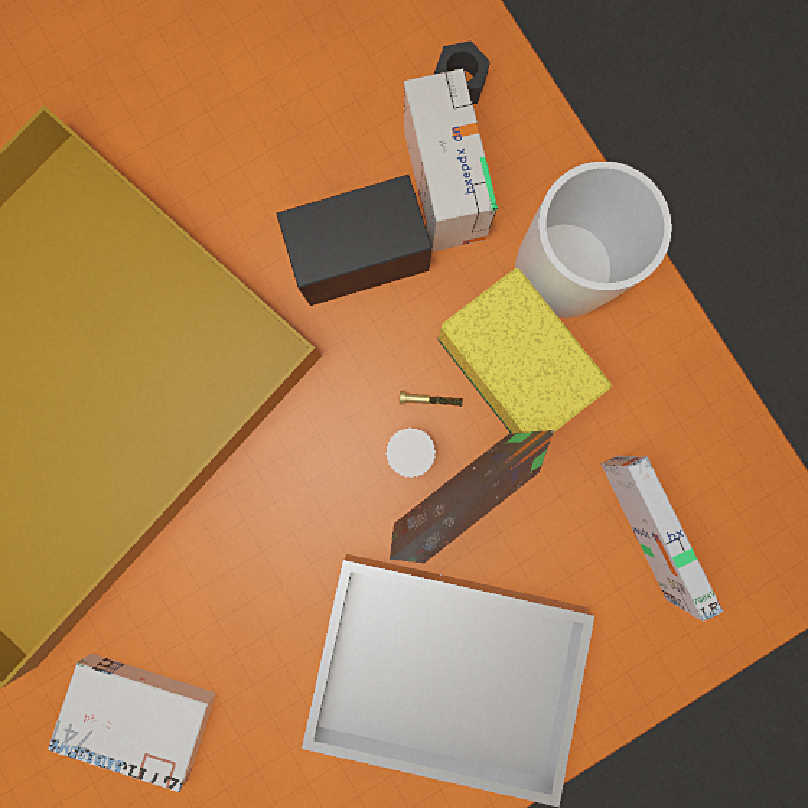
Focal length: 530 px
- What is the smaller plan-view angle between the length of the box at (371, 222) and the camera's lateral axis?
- 17°
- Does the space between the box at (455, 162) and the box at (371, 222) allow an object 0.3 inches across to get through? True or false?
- false
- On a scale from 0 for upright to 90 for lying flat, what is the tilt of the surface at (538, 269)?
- 1°
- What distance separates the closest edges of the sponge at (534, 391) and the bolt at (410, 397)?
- 0.4 inches
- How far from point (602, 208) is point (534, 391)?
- 4.8 inches
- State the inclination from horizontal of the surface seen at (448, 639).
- 0°
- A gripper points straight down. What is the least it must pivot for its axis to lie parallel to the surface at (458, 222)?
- 1°
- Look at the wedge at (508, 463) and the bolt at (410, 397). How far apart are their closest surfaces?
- 1.3 inches
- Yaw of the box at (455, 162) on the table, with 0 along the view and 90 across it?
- 13°
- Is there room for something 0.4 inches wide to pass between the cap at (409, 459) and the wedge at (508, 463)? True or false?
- true
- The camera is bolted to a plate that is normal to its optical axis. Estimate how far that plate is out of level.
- 4°
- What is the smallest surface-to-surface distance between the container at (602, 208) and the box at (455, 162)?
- 0.8 inches
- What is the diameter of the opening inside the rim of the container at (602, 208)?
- 2.5 inches
